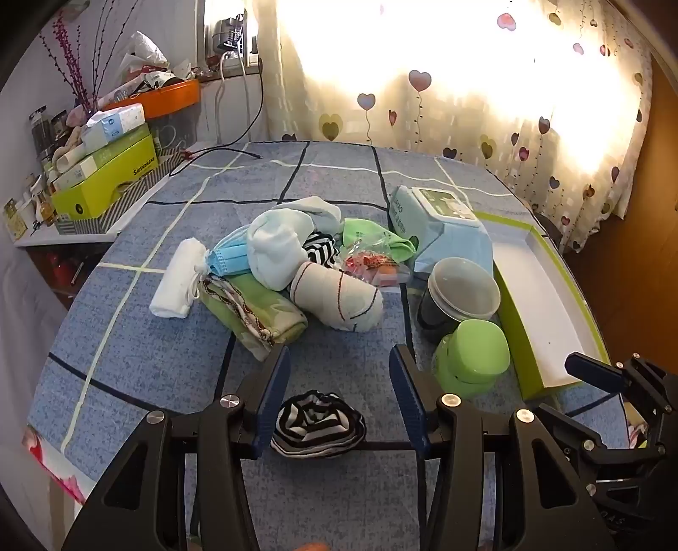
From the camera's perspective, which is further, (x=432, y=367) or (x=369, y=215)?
(x=369, y=215)

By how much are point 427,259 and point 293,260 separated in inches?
5.27

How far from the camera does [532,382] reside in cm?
18.3

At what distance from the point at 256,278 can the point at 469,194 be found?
0.451 metres

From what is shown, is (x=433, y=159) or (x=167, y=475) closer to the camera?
(x=167, y=475)

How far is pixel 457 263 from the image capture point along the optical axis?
226 mm

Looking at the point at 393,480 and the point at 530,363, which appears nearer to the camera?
the point at 393,480

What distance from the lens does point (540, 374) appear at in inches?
6.85

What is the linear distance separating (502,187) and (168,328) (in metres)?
0.697

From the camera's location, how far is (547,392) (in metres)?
0.172

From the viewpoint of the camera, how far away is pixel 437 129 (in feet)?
1.972

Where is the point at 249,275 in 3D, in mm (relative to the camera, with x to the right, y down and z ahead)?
(-81, -9, 233)

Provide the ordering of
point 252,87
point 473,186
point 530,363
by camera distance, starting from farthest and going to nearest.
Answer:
1. point 252,87
2. point 473,186
3. point 530,363

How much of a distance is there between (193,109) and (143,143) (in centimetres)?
23.5

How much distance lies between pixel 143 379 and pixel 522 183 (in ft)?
3.571

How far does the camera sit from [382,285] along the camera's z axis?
0.857 ft

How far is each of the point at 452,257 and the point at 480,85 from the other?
65.0 cm

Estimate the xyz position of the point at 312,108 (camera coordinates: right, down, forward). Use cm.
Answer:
(-6.3, -45.0, 55.6)

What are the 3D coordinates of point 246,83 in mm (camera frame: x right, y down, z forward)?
(-257, -573, 547)

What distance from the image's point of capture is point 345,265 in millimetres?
272

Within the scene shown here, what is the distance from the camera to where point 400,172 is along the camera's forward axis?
492 millimetres

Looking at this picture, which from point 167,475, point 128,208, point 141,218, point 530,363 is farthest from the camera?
point 128,208

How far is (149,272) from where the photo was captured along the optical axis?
0.268 m
